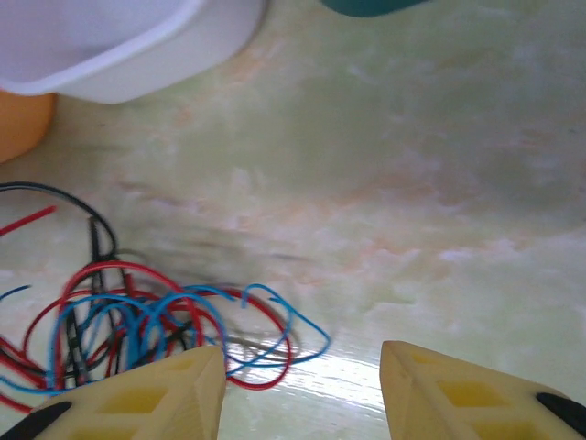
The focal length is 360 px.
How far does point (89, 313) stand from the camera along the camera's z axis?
0.762ft

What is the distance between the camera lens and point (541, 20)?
0.165m

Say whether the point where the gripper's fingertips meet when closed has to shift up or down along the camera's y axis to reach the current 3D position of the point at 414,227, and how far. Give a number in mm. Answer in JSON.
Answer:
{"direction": "up", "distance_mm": 33}

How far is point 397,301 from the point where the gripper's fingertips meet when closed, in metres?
0.109

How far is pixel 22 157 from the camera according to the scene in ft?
0.865

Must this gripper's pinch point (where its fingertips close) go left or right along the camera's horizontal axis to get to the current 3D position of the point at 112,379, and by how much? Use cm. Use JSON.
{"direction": "left", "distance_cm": 3.9}

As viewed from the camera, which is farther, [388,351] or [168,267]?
[168,267]

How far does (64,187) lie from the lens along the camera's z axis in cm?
25.2

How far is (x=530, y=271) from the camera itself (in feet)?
0.557

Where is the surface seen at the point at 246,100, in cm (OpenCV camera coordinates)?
(-2.9, -7.1, 21.0)

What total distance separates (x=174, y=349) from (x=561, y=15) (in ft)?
0.889

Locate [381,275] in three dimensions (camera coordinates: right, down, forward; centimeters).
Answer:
(4.6, 2.9, 19.0)

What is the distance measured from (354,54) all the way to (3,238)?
0.289 m

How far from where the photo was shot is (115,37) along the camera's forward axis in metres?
0.232

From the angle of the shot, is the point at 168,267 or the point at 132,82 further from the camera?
the point at 168,267

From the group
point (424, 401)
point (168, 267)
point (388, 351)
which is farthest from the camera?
point (168, 267)

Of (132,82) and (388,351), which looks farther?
(132,82)

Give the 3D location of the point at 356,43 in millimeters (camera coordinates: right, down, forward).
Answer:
(33, -95, 190)

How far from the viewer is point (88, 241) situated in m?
0.248

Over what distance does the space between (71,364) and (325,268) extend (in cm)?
17.9

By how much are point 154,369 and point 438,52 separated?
0.186 m

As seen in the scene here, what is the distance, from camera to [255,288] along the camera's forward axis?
212 millimetres

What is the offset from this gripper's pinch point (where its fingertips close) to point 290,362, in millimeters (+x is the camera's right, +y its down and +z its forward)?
(-5, 46, 114)

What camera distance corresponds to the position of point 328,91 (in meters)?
0.196

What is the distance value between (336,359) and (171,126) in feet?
0.567

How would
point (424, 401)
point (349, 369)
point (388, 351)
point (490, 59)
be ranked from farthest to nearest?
point (349, 369) → point (490, 59) → point (388, 351) → point (424, 401)

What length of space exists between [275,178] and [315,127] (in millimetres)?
36
